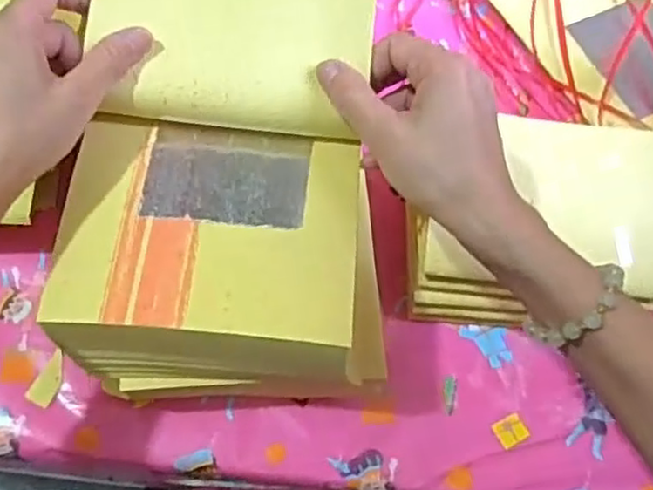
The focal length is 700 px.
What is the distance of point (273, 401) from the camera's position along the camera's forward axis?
19.19 inches

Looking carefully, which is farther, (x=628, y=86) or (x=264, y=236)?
(x=628, y=86)

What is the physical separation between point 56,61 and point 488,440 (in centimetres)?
36.4

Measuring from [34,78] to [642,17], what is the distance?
505 millimetres

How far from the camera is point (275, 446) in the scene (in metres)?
0.474

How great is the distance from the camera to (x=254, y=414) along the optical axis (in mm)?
483

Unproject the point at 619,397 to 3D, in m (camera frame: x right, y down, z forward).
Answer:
(0.137, 0.071, 0.342)

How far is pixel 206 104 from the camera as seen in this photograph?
0.385 meters

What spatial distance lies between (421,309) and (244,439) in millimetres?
149

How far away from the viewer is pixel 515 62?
600mm

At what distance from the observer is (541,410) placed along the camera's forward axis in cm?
49.3

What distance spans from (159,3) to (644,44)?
1.360 ft

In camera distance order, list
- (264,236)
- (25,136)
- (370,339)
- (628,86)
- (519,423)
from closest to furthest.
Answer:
1. (25,136)
2. (264,236)
3. (370,339)
4. (519,423)
5. (628,86)

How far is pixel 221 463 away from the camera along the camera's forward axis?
0.464 m

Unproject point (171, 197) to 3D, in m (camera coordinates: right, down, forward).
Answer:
(-0.086, -0.027, 0.379)

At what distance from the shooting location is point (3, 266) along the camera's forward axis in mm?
497

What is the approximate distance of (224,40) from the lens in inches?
15.34

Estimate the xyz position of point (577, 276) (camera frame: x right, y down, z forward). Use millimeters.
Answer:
(116, 14, 334)

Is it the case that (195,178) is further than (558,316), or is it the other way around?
(195,178)

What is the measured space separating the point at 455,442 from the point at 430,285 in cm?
10.6

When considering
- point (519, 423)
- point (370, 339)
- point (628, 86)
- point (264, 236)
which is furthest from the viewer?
point (628, 86)

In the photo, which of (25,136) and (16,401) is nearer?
(25,136)

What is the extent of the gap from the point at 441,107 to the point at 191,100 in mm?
139
